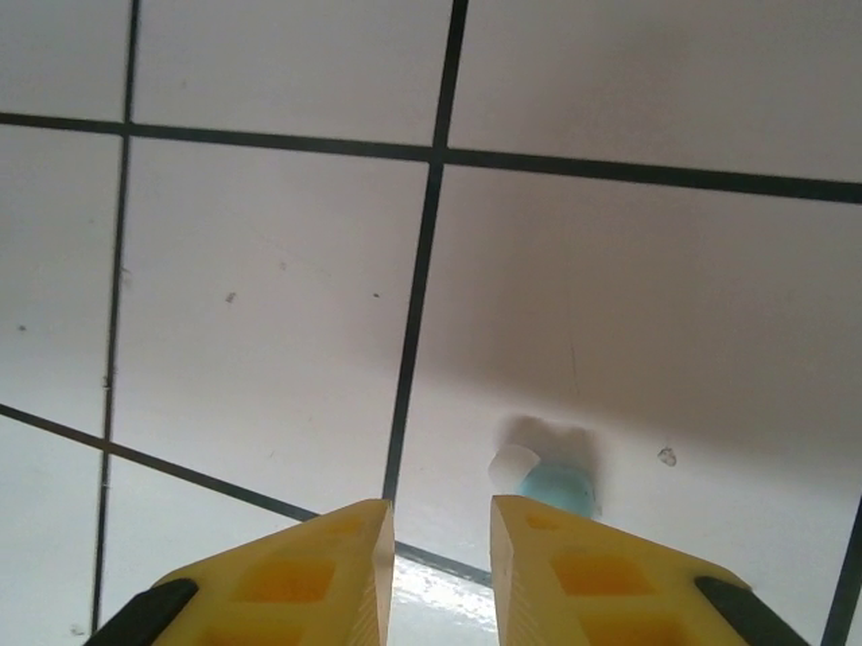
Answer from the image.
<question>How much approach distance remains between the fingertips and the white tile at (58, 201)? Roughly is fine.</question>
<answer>0.10m</answer>
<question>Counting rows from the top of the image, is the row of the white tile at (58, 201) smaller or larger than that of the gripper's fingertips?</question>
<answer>Smaller</answer>
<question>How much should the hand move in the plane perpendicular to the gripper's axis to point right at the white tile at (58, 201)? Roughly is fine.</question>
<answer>Left by 0.12m, up by 0.03m</answer>
